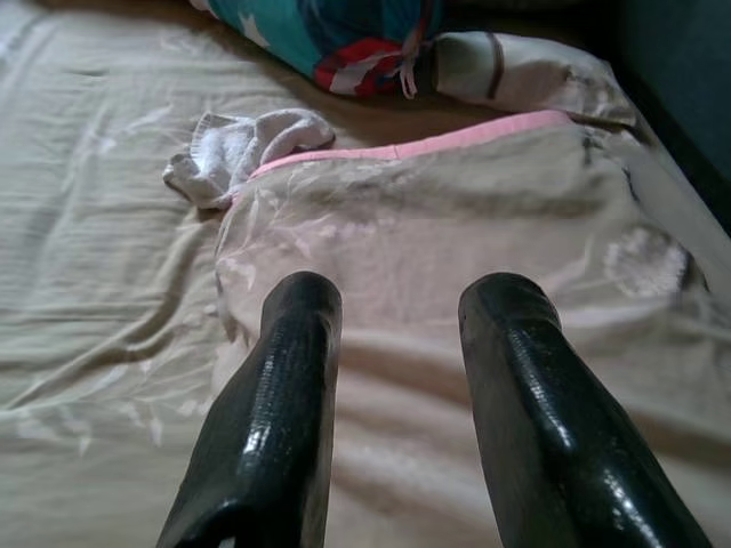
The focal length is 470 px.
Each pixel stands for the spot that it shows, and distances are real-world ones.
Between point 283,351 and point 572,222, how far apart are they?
0.342m

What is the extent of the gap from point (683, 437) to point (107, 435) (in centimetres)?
40.5

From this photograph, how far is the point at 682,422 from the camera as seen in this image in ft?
0.858

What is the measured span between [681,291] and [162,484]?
1.333 feet

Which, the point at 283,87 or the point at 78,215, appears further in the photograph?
the point at 283,87

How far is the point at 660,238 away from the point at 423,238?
0.180 meters

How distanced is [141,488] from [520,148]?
0.418 metres

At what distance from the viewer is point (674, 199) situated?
55.4 cm

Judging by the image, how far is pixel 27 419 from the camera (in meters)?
0.369

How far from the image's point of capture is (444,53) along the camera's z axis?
63.7 centimetres

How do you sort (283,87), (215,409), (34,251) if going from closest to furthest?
1. (215,409)
2. (34,251)
3. (283,87)

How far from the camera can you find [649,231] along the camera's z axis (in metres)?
0.347

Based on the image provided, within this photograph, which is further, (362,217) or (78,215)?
(78,215)

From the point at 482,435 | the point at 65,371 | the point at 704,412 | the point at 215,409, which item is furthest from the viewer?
the point at 65,371

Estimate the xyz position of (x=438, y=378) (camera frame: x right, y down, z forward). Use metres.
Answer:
(0.044, 0.065, 0.288)

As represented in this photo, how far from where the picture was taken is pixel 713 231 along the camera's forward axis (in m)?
0.530

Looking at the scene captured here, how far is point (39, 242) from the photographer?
47.5 centimetres

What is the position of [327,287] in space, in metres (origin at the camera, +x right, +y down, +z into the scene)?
(-0.009, 0.003, 0.099)

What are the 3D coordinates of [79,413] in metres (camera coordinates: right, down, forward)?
(-0.238, 0.114, 0.375)

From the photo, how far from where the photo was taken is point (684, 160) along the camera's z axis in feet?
1.948

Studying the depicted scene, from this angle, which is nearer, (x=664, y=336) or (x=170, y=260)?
(x=664, y=336)

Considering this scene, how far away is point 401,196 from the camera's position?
386mm

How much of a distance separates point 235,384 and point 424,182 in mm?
346
